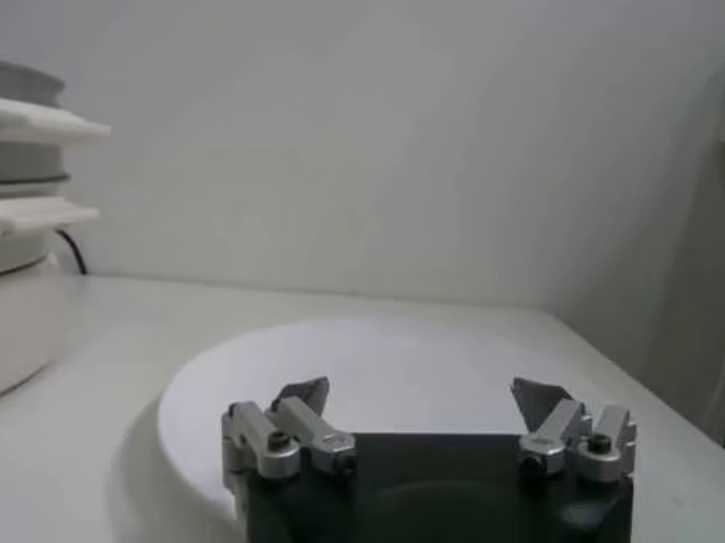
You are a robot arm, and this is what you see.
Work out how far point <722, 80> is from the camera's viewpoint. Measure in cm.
62.3cm
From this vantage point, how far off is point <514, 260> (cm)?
68.1cm
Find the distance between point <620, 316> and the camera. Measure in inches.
27.7in
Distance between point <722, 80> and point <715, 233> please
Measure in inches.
8.5in
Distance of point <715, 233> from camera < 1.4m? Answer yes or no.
yes
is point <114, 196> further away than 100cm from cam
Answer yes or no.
no
